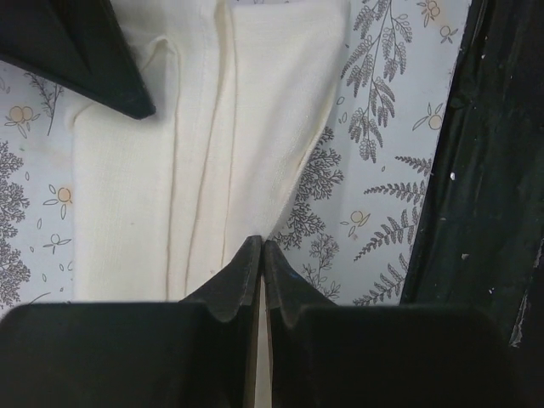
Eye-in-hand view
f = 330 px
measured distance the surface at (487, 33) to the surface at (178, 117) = 0.187m
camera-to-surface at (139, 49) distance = 0.198m
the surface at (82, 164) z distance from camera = 0.203m
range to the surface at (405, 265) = 0.210m
